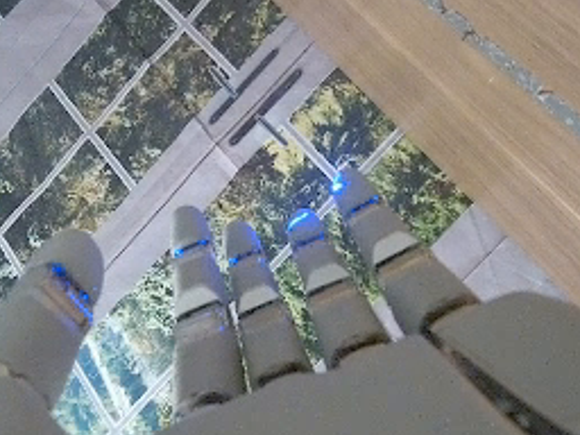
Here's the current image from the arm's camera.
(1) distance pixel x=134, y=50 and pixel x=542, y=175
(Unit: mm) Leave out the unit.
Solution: 572
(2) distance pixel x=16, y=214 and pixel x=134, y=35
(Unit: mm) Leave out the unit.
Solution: 295
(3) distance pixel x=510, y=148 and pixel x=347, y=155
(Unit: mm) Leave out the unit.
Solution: 239
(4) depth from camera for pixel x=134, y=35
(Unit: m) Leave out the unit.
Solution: 0.745
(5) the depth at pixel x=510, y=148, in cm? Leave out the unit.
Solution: 40.3
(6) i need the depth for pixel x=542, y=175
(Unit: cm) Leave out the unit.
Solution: 39.1
